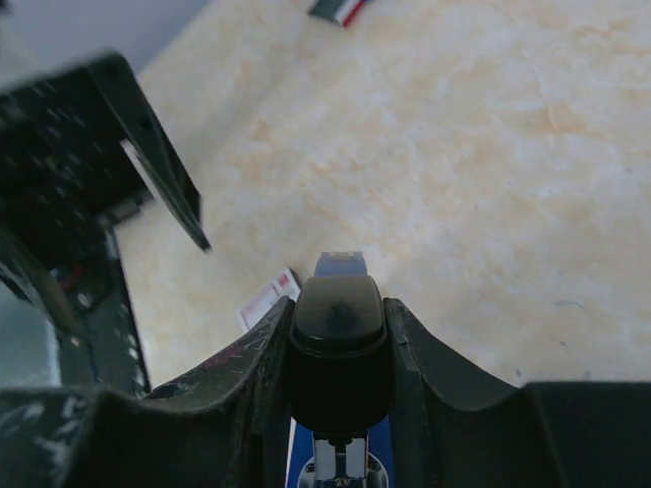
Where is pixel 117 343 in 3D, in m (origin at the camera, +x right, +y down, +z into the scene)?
(-0.235, 0.113, 0.513)

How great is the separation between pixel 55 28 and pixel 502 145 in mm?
692

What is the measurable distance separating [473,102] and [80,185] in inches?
12.50

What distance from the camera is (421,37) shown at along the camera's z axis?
0.450m

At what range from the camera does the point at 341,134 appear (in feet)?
1.502

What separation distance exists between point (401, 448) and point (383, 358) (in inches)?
0.90

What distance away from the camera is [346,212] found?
417 millimetres

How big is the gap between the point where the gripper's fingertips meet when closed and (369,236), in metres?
0.249

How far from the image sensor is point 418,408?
0.082m

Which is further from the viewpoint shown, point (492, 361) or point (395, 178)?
point (395, 178)

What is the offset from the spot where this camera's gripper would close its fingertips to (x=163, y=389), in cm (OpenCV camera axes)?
(-3.4, 0.4, -7.2)

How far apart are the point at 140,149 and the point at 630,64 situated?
0.361 meters

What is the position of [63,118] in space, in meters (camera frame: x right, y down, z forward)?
(-0.148, -0.071, 0.259)

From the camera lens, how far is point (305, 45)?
544 millimetres

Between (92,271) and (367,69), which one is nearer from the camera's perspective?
(367,69)

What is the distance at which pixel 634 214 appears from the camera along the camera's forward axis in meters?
0.288

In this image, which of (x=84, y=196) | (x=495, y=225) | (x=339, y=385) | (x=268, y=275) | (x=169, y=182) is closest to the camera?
(x=339, y=385)

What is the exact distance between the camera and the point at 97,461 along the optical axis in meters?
0.038

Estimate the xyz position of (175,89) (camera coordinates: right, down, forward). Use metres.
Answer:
(-0.219, -0.227, 0.663)

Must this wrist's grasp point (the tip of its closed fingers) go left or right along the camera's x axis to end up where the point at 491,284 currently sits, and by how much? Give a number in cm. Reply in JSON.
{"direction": "right", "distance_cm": 11.8}

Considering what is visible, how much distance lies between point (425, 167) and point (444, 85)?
88 millimetres

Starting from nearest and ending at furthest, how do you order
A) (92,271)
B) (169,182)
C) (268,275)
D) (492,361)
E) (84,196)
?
1. (169,182)
2. (84,196)
3. (492,361)
4. (268,275)
5. (92,271)

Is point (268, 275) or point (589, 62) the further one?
point (268, 275)

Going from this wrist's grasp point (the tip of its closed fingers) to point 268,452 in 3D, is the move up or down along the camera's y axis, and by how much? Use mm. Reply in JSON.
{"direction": "down", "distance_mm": 22}

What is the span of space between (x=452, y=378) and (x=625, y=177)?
30.2cm

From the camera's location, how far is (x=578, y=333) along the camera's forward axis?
0.917 feet

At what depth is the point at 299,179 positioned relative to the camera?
465 millimetres
